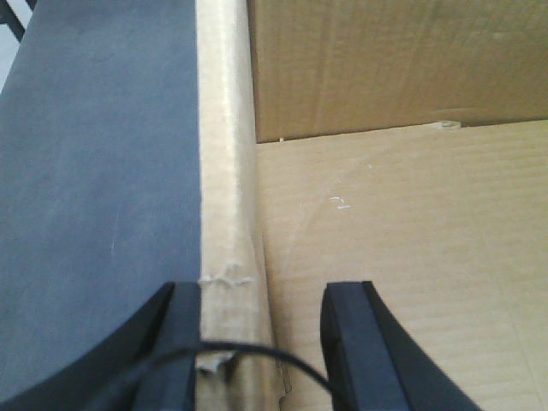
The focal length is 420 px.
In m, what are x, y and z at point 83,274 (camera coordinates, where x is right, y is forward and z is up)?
(-0.207, 0.492, -0.100)

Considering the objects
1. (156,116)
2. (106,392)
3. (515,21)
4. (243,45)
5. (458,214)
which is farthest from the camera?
(156,116)

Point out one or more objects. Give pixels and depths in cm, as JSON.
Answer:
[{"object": "carton", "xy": [386, 256], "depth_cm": 28.4}]

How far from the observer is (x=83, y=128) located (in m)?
0.630

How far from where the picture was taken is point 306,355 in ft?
0.825

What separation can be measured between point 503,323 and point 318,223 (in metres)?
0.129

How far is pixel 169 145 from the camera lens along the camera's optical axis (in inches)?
23.11

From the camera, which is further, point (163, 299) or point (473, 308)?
point (473, 308)

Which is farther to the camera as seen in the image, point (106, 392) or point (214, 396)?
point (214, 396)

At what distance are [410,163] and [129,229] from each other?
348mm

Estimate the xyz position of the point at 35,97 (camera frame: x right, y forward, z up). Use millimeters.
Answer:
(-357, 671, 143)

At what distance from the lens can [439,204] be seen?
0.302 metres

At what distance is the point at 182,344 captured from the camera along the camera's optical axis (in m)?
0.084

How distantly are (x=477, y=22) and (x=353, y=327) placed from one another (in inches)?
8.67

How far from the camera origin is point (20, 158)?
1.958 feet

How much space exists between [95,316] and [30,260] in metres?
0.116

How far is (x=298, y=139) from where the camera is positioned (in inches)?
13.13

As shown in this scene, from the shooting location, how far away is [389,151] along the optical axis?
1.063 feet
